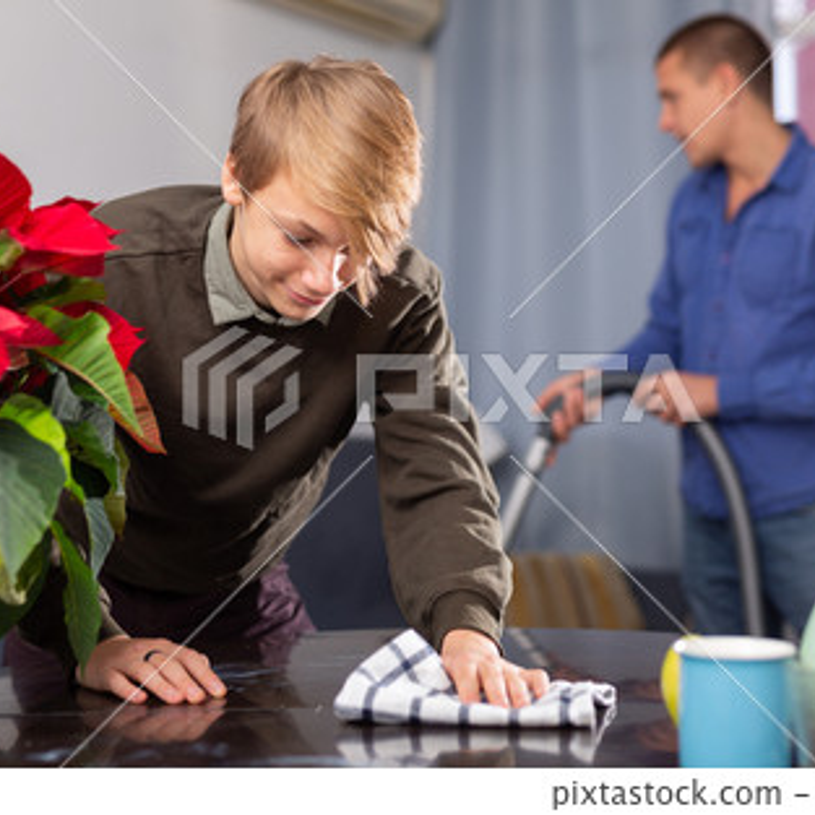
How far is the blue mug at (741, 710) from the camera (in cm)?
77.9
